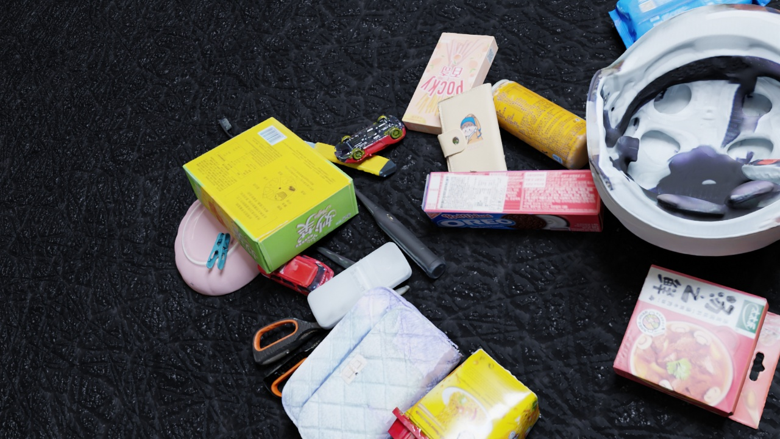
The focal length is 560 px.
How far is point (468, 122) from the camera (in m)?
0.707
